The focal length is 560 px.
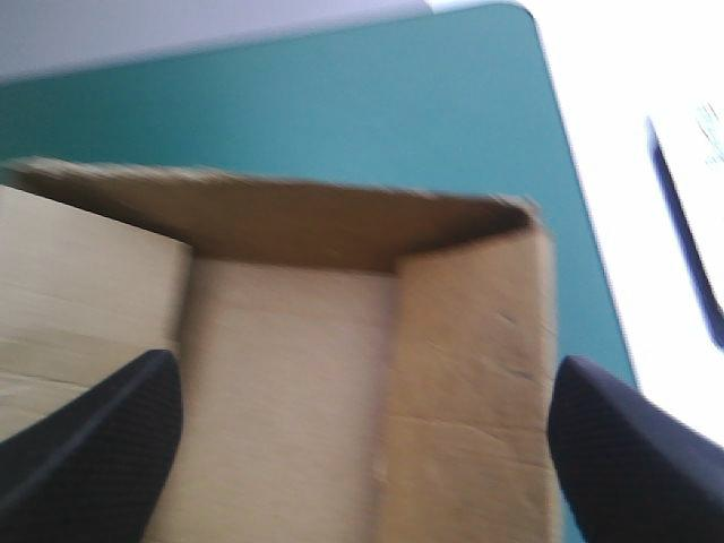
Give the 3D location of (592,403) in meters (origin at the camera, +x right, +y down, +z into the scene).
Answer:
(0.042, 0.029, 0.102)

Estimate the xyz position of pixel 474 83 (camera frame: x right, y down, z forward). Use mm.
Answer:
(85, -122, 421)

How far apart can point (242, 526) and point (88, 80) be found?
37.8 centimetres

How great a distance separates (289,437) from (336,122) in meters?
0.229

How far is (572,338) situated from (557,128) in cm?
15.0

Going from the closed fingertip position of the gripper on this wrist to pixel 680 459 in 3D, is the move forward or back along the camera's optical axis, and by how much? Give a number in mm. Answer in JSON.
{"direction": "back", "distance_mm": 42}

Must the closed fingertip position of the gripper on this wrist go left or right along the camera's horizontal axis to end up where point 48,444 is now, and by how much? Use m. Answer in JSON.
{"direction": "left", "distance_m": 0.046}

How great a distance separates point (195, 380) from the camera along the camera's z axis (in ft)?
1.226

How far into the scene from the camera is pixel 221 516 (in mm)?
346

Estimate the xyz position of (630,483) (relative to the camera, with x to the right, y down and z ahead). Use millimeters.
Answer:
(43, 38, 90)

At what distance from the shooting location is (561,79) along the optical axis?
41.8cm

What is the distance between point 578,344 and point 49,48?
501 mm

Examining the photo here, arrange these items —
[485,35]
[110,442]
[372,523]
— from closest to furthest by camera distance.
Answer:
[110,442]
[372,523]
[485,35]

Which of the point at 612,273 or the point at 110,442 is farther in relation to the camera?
the point at 612,273

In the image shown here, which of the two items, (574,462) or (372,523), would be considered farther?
(372,523)

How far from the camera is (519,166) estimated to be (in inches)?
15.43

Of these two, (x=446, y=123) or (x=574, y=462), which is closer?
(x=574, y=462)

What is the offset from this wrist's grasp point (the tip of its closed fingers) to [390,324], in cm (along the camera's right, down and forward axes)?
(1.8, 1.9, 24.0)

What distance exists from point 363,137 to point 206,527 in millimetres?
282

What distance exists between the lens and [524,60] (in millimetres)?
422

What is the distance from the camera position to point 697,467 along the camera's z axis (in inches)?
3.07

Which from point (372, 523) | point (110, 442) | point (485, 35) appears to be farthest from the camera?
point (485, 35)

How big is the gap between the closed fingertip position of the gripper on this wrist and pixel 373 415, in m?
0.236

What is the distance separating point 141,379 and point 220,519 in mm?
286

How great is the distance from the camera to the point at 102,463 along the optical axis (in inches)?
3.49

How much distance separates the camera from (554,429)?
0.391 ft

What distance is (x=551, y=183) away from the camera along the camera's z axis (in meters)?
0.384
